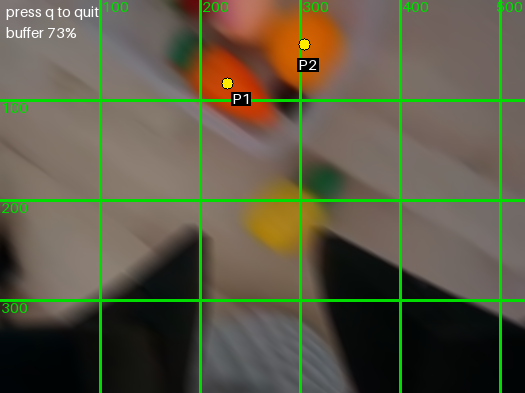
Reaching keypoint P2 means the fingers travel 3.7 cm right, 5.8 cm up and 16.3 cm forward.
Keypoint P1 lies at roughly 26.9 cm from the camera.
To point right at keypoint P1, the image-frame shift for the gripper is up.
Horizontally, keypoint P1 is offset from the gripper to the left.
